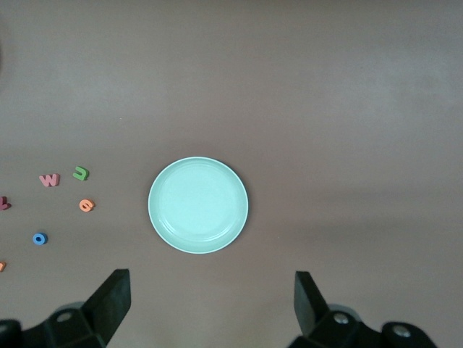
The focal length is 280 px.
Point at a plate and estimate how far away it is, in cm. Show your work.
Position in the image: (198, 197)
Endpoints: (148, 205), (247, 205)
Span in pixels = 247 - 148 = 99 px
Actual span ≈ 19.7 cm
Distance = focal length × actual span / span in pixels = 280 × 19.7 / 99 = 55.7 cm
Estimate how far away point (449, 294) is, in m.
0.610
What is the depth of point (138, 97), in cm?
54.5
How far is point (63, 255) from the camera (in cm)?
59.9
